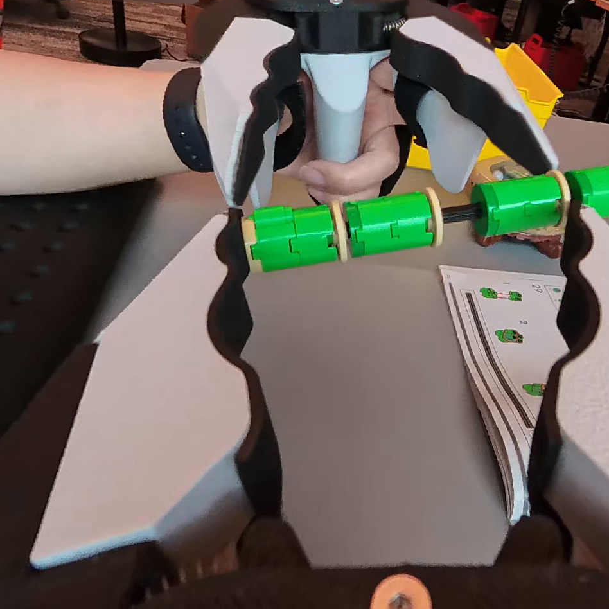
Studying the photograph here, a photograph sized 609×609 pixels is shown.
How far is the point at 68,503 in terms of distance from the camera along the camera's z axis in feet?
0.243

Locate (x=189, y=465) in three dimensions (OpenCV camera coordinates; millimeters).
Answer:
(-13, 20, 75)

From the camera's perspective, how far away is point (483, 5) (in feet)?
14.231

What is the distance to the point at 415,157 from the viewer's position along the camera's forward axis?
493mm

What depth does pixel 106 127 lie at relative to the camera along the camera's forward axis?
13.34 inches

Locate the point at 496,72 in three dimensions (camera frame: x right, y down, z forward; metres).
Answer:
(0.069, -0.083, 0.165)

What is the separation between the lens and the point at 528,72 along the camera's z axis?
51.3cm

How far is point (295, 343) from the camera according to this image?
0.306m

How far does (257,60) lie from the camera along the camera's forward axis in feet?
0.564

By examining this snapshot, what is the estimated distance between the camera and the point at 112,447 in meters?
0.080

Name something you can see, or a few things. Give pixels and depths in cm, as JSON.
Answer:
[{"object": "stalk", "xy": [394, 222], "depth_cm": 13.6}]
